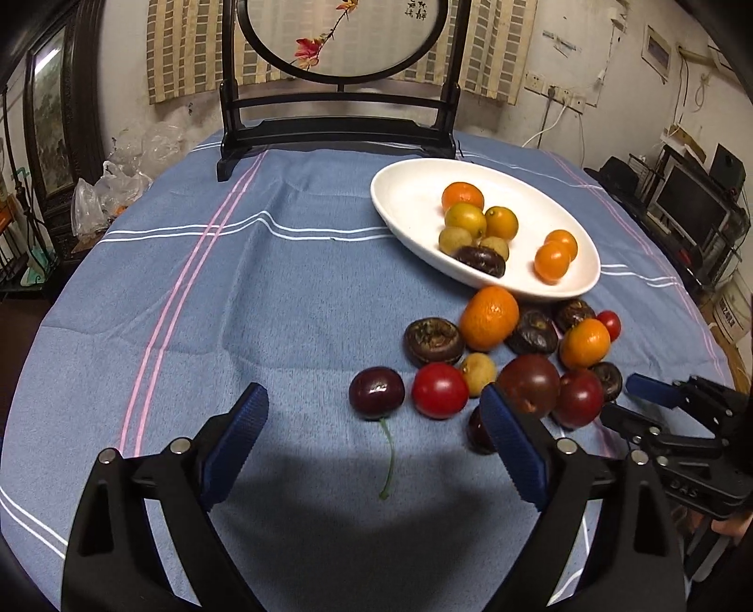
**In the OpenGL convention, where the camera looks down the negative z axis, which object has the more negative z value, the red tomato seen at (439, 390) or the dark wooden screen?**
The dark wooden screen.

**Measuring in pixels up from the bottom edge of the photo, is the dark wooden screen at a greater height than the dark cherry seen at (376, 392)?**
Yes.

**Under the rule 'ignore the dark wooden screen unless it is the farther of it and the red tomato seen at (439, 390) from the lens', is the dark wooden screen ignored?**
No.

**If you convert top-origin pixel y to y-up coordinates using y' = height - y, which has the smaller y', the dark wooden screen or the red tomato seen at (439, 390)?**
The red tomato.

